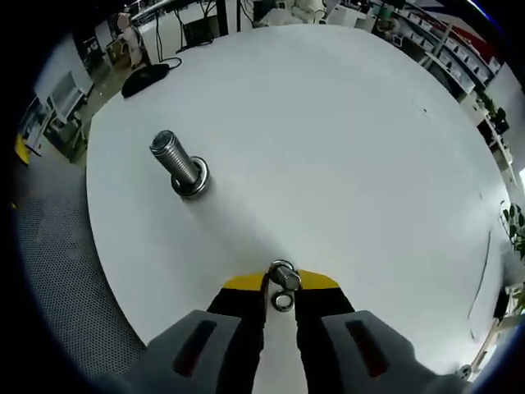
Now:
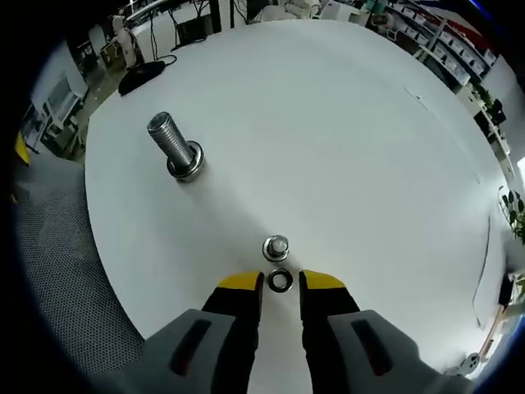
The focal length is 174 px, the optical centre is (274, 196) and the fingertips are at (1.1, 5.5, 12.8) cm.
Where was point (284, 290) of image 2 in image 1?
[288, 309]
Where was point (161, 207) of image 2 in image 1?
[166, 222]
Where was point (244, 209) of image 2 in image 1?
[249, 227]
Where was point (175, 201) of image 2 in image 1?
[180, 217]
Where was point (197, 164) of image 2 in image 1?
[203, 182]
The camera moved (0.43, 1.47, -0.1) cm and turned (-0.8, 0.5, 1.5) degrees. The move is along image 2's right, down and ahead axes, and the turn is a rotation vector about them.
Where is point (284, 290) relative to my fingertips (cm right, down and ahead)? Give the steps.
Same point in image 1: (288, 309)
Lens distortion: too large to triangulate
Depth ≈ 11.8 cm
Right of the camera ≈ 0.7 cm
Down from the camera ≈ 7.1 cm
From the fingertips = (right, down, depth) - fingertips = (0.7, 7.1, 11.8) - (1.1, 5.5, 12.8) = (-0.4, 1.6, -1.0) cm
Would closing now pinch that exact spot? maybe
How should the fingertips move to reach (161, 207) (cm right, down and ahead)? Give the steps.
Same point in image 1: (166, 222)
Lens distortion: too large to triangulate
Depth ≈ 13.6 cm
Right of the camera ≈ -10.6 cm
Down from the camera ≈ 1.0 cm
From the fingertips = (right, down, depth) - fingertips = (-10.6, 1.0, 13.6) - (1.1, 5.5, 12.8) = (-11.7, -4.5, 0.8) cm
Would closing now pinch that exact spot? no
